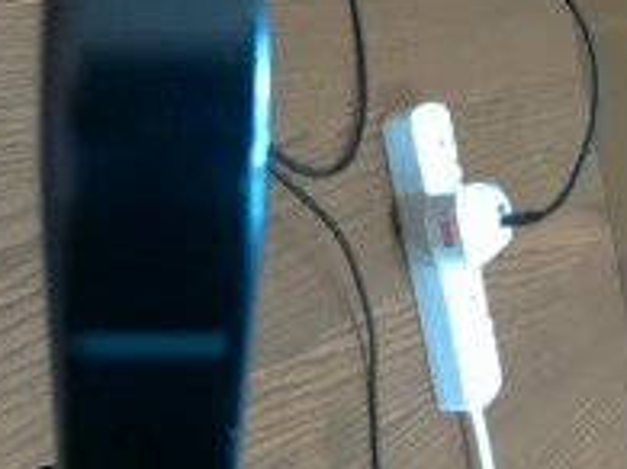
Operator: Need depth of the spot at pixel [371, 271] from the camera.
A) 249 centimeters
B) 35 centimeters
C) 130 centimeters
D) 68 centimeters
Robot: D
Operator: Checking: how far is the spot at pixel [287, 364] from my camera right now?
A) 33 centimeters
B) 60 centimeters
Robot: B
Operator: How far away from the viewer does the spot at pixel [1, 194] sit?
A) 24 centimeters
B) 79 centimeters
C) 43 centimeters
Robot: C
